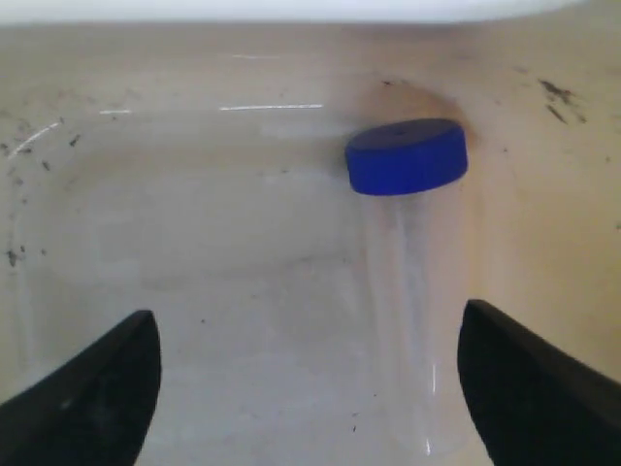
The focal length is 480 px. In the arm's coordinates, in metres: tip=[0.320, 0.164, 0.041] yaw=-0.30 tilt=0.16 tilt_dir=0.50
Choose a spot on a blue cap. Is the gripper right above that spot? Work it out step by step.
Blue cap: pixel (408, 156)
Going straight down, the gripper lands at: (293, 283)
Gap right in the picture ≈ 0.026 m
Gap up in the picture ≈ 0.046 m
Picture right, in the arm's axes = (cos(yaw), sin(yaw)) = (cos(-0.30), sin(-0.30)) = (0.955, -0.296)
Picture up, in the arm's axes = (-sin(yaw), cos(yaw)) = (0.296, 0.955)
Move = gap right × picture right + gap up × picture up = 0.026 × (0.955, -0.296) + 0.046 × (0.296, 0.955) = (0.038, 0.036) m
Target = tip + move = (0.320, 0.164) + (0.038, 0.036) = (0.358, 0.200) m
Distance to move = √(0.038² + 0.036²) = 0.052 m
Lined up (within 0.02 m)? 0.052 ≥ 0.02, so no
